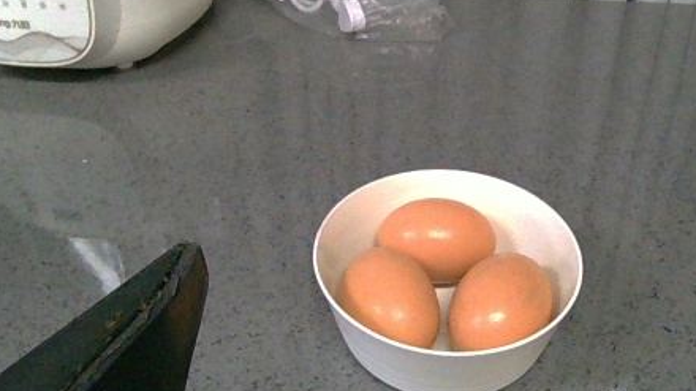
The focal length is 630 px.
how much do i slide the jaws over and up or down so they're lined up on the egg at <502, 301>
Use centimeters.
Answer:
Right: 3.3 cm, down: 11.9 cm.
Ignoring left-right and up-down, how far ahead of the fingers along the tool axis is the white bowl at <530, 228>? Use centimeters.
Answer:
16.8 cm.
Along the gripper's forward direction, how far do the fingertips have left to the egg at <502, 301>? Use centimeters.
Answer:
11.0 cm.
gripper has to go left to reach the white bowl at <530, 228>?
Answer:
No.
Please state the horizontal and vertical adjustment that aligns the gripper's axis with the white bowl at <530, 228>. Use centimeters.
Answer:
Right: 5.6 cm, down: 12.9 cm.
